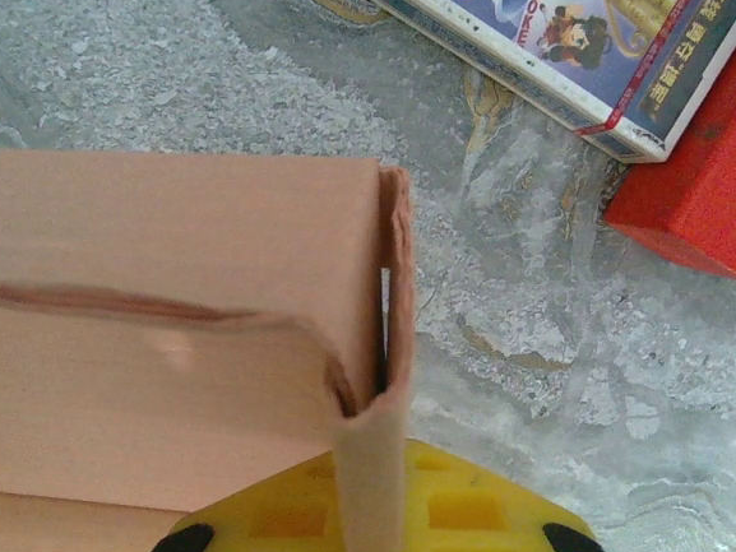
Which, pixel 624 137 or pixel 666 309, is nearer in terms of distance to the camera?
pixel 624 137

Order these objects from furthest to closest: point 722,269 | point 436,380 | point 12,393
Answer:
point 436,380 → point 722,269 → point 12,393

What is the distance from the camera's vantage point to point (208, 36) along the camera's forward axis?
126 millimetres

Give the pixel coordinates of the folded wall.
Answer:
(375,485)

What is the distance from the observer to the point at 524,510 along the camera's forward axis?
6.5 centimetres

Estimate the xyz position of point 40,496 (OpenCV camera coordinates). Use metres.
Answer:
(-0.085, 0.057, 0.128)

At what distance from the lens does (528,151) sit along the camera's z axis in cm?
14.0

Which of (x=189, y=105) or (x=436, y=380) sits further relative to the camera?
(x=436, y=380)

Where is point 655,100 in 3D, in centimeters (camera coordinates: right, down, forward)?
(7.0, -4.3, 12.1)

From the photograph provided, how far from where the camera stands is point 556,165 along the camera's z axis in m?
0.141

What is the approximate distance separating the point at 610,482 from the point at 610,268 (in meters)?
0.073

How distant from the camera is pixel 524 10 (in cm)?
11.5

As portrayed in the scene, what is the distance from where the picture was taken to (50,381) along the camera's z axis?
3.94 inches

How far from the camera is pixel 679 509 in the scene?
0.169 meters

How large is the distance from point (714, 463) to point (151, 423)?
178 millimetres

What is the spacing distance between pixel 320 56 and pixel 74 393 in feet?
0.324

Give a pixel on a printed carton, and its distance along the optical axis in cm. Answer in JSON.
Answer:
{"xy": [560, 38], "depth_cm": 11.6}

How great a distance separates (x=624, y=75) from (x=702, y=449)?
126mm

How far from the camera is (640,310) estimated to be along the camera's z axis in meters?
0.153

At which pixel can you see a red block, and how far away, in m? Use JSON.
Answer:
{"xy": [713, 179], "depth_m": 0.115}
